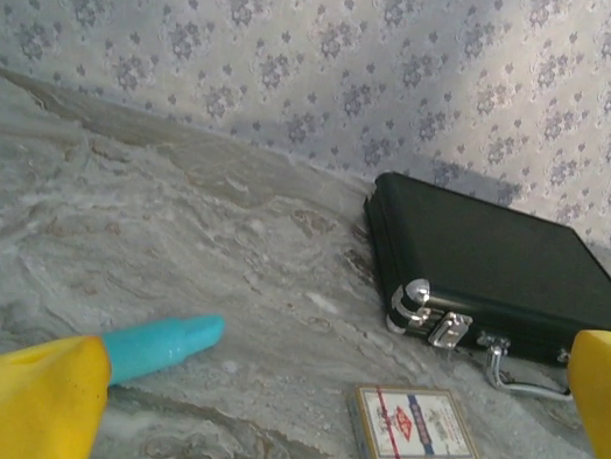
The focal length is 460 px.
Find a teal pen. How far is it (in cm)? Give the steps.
Position in the image: (152, 347)
Opposite edges: (159, 321), (170, 365)
Span in pixels = √((170 - 159)² + (365 - 321)²) = 45 px
Physical span ≈ 3.0 cm
Distance = focal length · physical span / span in pixels = 460 · 3.0 / 45 = 30.7 cm
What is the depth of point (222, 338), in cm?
35.7
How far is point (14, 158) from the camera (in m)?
0.43
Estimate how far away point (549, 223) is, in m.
0.60
